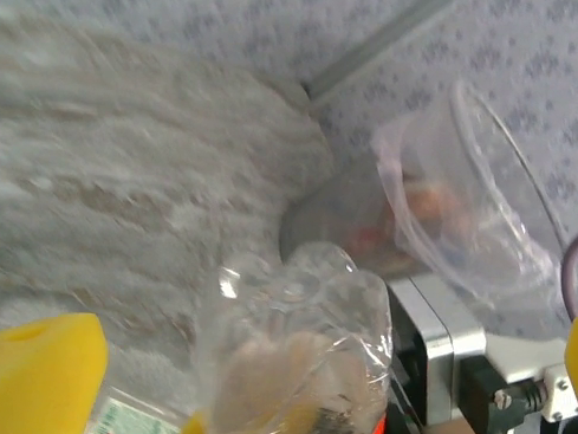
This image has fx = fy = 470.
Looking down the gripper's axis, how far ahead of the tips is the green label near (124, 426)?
About 12.9 centimeters along the axis.
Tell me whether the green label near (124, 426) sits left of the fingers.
Yes.
